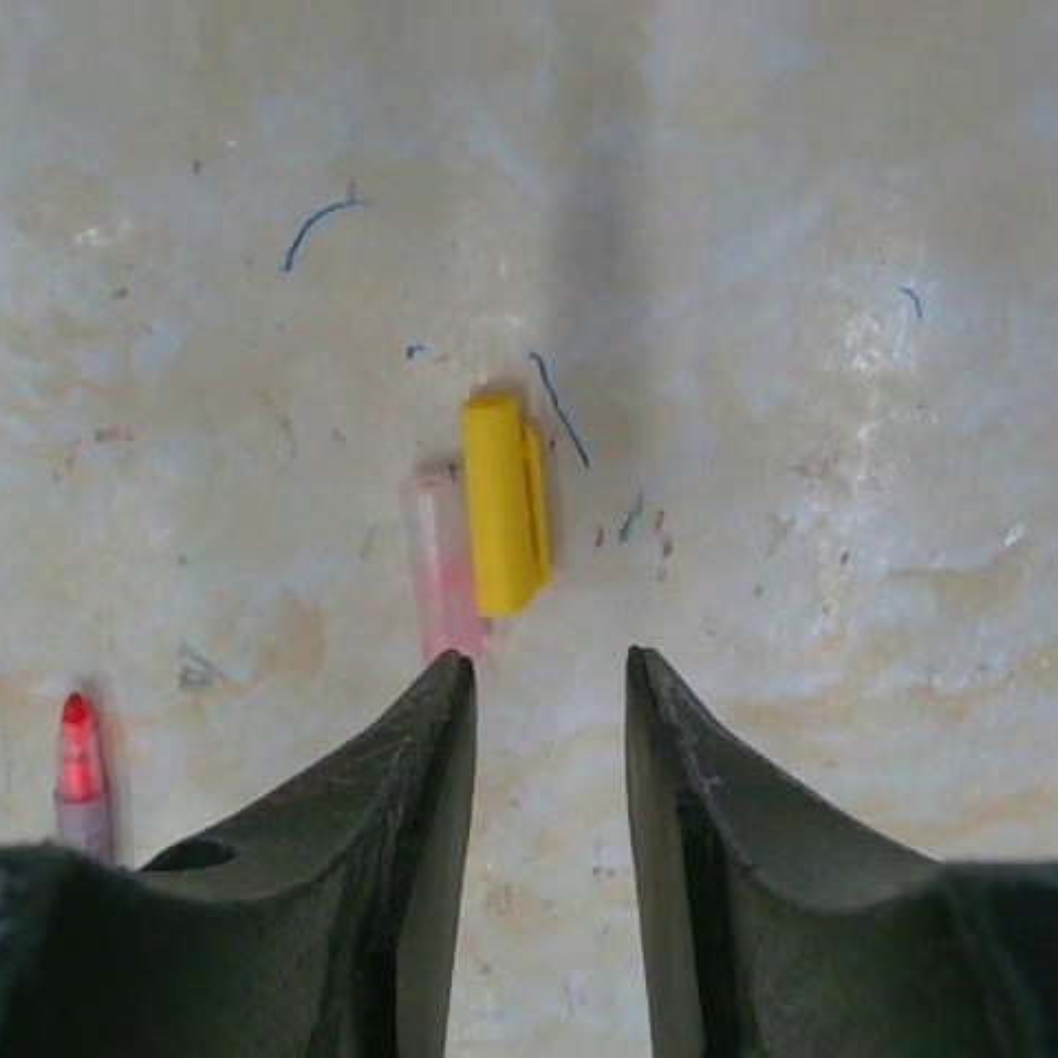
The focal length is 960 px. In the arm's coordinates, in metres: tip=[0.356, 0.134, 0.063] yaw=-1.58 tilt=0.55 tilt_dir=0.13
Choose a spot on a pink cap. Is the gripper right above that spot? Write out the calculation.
Pink cap: pixel (444, 563)
Where the gripper would land: (573, 563)
Error right in the image ≈ -0.025 m
Error up in the image ≈ 0.002 m
Image right, in the arm's axes = (cos(yaw), sin(yaw)) = (cos(-1.58), sin(-1.58)) = (-0.009, -1.000)
Image up, in the arm's axes = (-sin(yaw), cos(yaw)) = (1.000, -0.009)
Move = error right × image right + error up × image up = -0.025 × (-0.009, -1.000) + 0.002 × (1.000, -0.009) = (0.002, 0.025) m
Goal = tip + move = (0.356, 0.134) + (0.002, 0.025) = (0.358, 0.159) m
Distance to move = √(0.002² + 0.025²) = 0.025 m
Lined up (within 0.02 m)? 0.025 ≥ 0.02, so no
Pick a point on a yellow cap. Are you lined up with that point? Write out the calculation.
Yellow cap: pixel (503, 501)
Where the gripper would land: (573, 563)
Error right in the image ≈ -0.012 m
Error up in the image ≈ 0.016 m
Image right, in the arm's axes = (cos(yaw), sin(yaw)) = (cos(-1.58), sin(-1.58)) = (-0.009, -1.000)
Image up, in the arm's axes = (-sin(yaw), cos(yaw)) = (1.000, -0.009)
Move = error right × image right + error up × image up = -0.012 × (-0.009, -1.000) + 0.016 × (1.000, -0.009) = (0.016, 0.012) m
Goal = tip + move = (0.356, 0.134) + (0.016, 0.012) = (0.372, 0.146) m
Distance to move = √(0.016² + 0.012²) = 0.02000 m
Lined up (within 0.02 m)? 0.02000 ≥ 0.02, so no
